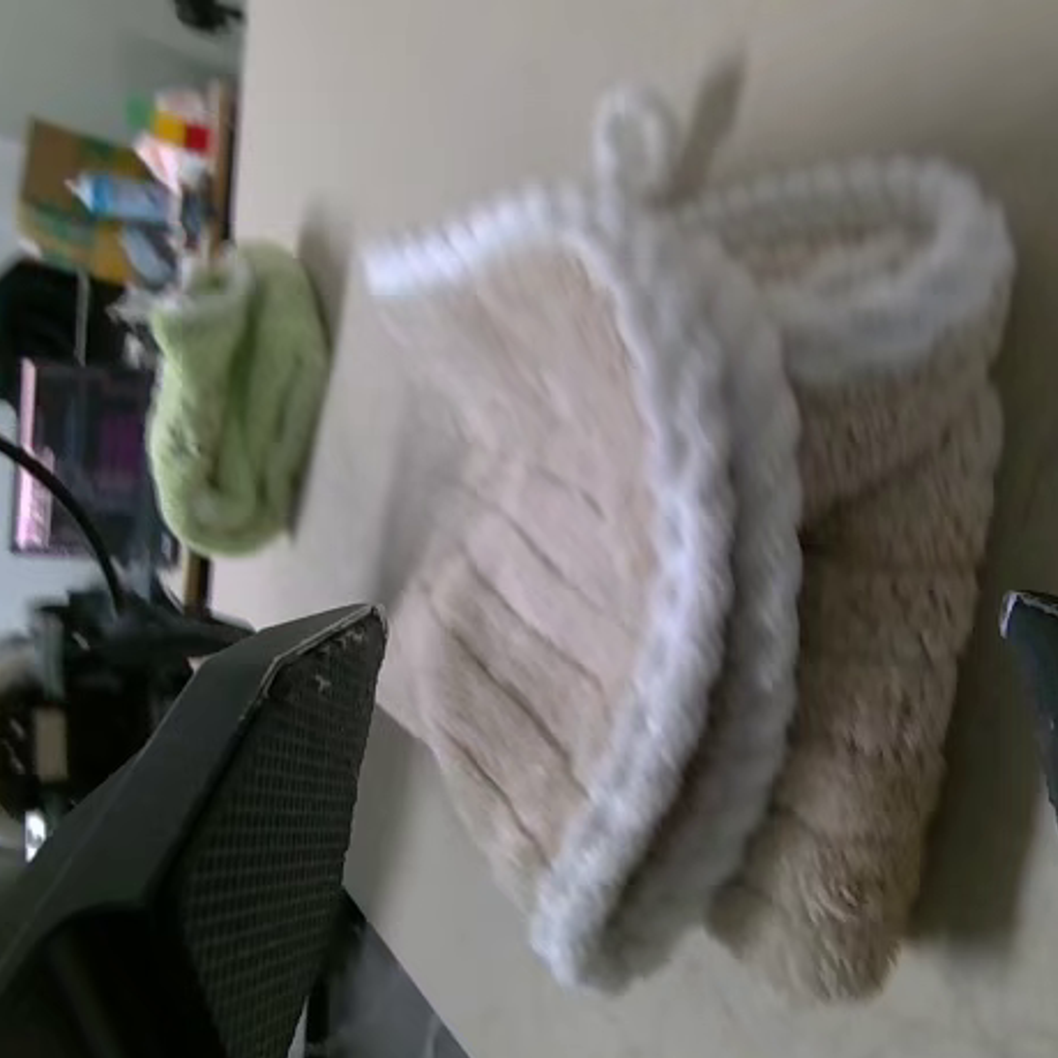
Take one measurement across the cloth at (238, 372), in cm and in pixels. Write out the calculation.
True size ≈ 14.8 cm
Endpoints: (235, 554), (241, 246)
Apparent size = √((241 − 235)² + (554 − 246)²) = 308 px
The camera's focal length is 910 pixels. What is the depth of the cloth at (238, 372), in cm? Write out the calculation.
Distance from the camera = focal length × true size / apparent size = 910 × 14.8 / 308 = 43.7 cm
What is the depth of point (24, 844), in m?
0.27
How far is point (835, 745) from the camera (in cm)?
11.2
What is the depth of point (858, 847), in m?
0.11
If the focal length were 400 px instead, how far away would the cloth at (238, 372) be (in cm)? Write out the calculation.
Distance from the camera = focal length × true size / apparent size = 400 × 14.8 / 308 = 19.2 cm
